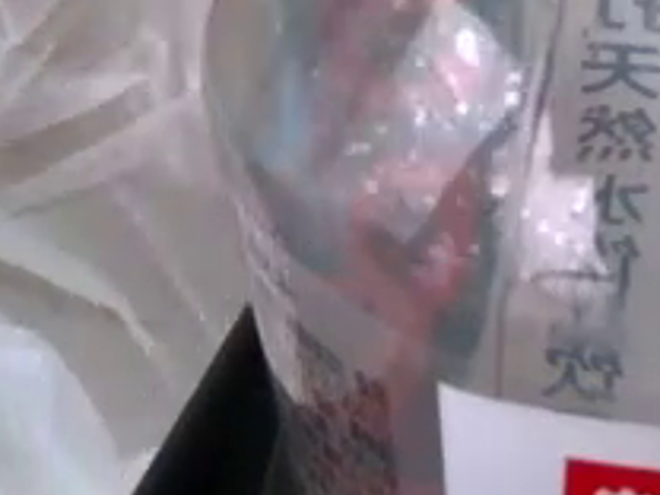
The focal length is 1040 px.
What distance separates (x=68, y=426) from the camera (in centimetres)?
29.9

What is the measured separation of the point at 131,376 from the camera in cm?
38.0

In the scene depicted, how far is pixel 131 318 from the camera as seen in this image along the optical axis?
1.288 feet

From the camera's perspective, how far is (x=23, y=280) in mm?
409

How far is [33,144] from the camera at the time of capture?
42.7 cm

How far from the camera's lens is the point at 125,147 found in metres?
0.417

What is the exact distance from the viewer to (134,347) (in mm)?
390
